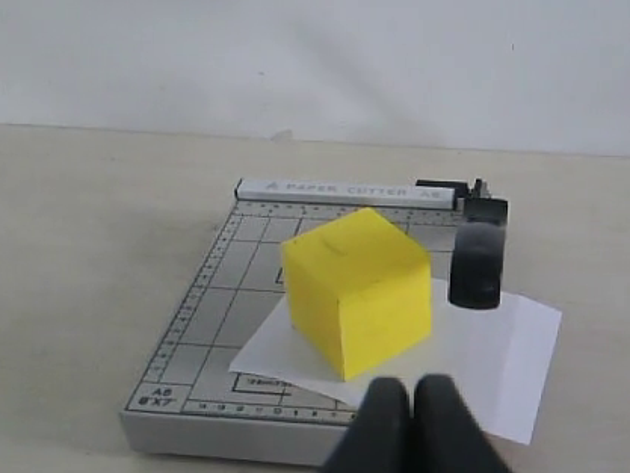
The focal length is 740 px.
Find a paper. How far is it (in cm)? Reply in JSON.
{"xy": [497, 351], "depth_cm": 43.5}
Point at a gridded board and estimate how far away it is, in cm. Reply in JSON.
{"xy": [192, 405], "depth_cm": 40.5}
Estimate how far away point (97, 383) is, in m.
0.468
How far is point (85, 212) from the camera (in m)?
0.623
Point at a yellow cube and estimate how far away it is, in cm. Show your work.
Location: (355, 272)
Edge pixels: (332, 221), (389, 357)
Size in the image = √((389 − 332)² + (357 − 221)²) = 147 px
Real size ≈ 8.5 cm
Depth = focal length × real size / size in the image = 740 × 8.5 / 147 = 42.8 cm
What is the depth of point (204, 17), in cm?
65.9
